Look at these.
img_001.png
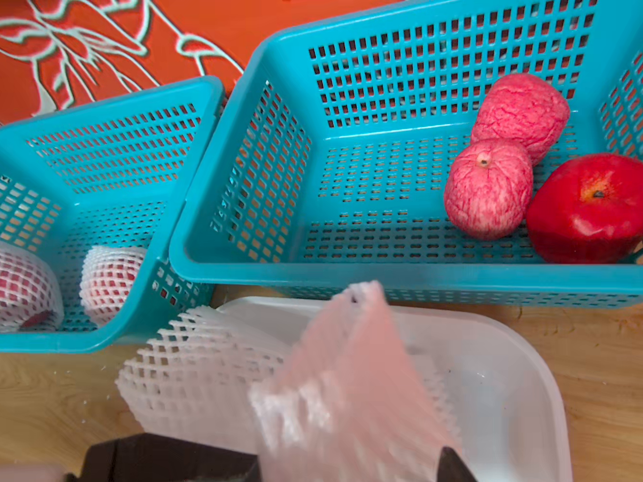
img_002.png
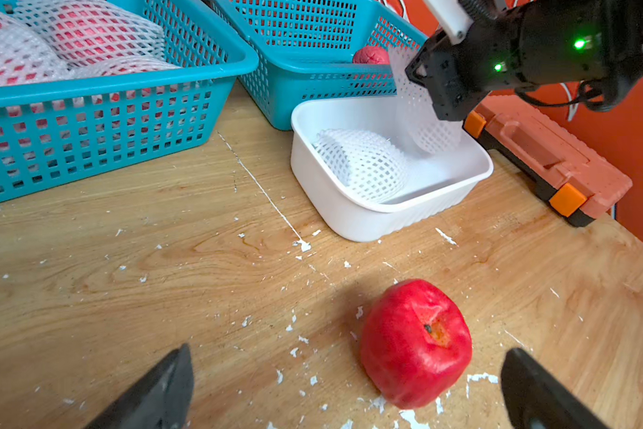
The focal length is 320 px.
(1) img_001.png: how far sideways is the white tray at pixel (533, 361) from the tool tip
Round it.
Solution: Right by 9 cm.
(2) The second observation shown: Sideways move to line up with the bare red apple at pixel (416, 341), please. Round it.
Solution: Right by 4 cm.
